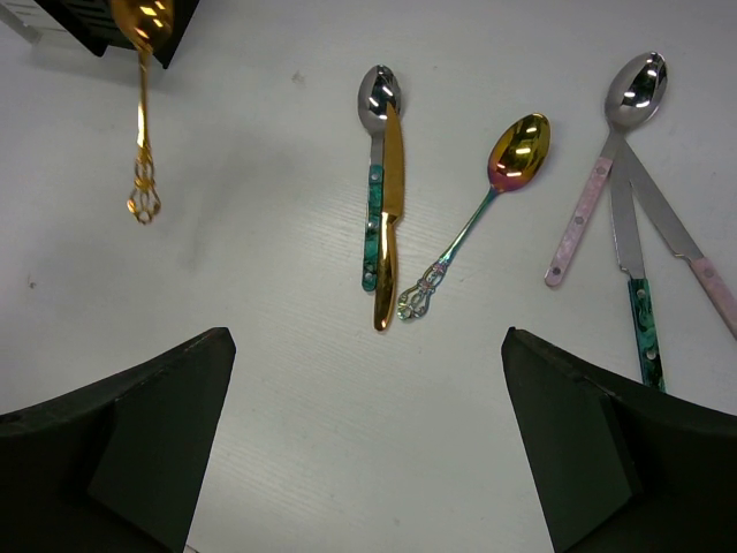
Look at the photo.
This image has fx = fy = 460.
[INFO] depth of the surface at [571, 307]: 35.4 cm
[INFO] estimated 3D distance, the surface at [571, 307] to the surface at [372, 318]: 15.9 cm
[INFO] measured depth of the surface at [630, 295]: 34.5 cm
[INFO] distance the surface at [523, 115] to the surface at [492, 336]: 20.0 cm
